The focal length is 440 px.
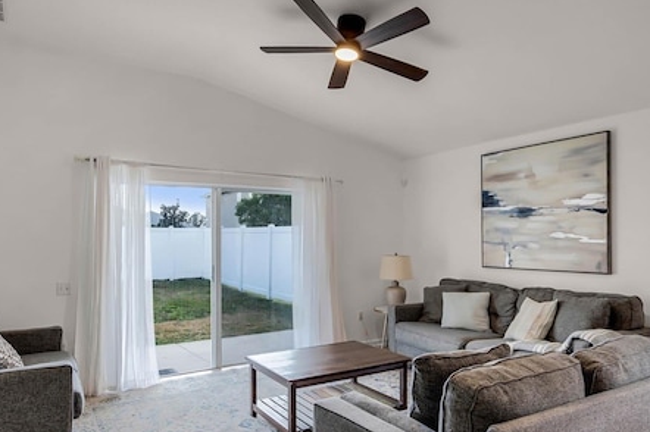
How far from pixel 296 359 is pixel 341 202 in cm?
256

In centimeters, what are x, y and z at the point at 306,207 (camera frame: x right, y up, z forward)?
(-23, 8, 518)

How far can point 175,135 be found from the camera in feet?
14.6

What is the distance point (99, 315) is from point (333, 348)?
2.11 meters

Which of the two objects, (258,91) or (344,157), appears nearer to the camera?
(258,91)

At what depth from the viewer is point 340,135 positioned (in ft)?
18.2

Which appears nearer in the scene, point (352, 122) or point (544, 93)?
point (544, 93)

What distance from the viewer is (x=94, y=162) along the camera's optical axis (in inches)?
155

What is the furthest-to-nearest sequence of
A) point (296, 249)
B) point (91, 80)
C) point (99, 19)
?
point (296, 249) → point (91, 80) → point (99, 19)

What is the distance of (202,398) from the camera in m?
3.66

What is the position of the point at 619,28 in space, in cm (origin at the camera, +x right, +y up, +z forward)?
(181, 115, 303)

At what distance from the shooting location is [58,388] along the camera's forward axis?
228 centimetres

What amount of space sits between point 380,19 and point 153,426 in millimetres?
3324

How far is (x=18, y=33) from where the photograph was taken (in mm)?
3569

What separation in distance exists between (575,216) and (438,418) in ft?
10.6

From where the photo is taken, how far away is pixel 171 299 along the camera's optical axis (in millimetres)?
4357

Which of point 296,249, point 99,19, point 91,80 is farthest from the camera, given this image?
point 296,249

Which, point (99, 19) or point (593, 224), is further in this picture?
point (593, 224)

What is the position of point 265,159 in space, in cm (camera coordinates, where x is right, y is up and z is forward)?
(-69, 62, 501)

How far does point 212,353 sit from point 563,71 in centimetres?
401

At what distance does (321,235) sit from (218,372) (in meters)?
1.91

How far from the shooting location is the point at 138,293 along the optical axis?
4003mm

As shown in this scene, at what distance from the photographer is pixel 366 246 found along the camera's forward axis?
568 centimetres
